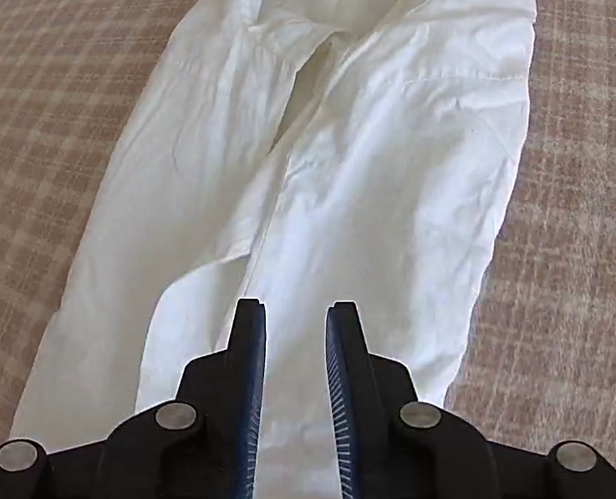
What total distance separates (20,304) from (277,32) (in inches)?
9.57

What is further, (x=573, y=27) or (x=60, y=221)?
(x=60, y=221)

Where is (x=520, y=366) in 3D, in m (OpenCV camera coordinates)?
(0.090, 0.052, 0.203)

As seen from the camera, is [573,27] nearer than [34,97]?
Yes

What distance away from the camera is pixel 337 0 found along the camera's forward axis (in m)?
0.300

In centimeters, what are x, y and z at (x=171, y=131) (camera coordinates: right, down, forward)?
(-8.3, -7.1, 29.8)

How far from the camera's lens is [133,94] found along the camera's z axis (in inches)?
13.67

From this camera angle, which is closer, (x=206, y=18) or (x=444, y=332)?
(x=444, y=332)

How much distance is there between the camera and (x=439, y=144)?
0.746 ft

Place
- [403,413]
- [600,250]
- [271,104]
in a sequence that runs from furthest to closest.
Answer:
[271,104] > [600,250] > [403,413]

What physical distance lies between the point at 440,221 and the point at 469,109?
5.6 centimetres

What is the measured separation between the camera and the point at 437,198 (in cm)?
22.5

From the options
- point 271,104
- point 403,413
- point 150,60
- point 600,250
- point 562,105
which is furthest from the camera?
point 150,60

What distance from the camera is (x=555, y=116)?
239 millimetres

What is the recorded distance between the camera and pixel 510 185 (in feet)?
0.735

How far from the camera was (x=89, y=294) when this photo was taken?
278 millimetres

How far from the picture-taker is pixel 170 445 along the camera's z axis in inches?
2.96

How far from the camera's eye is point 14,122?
0.390 meters

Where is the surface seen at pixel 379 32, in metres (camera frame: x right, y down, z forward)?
(0.036, -0.108, 0.239)

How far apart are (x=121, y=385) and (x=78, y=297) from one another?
2.40 inches

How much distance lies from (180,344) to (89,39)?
308 millimetres

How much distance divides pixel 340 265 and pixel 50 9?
0.447 metres

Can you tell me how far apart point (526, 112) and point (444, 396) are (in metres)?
0.140
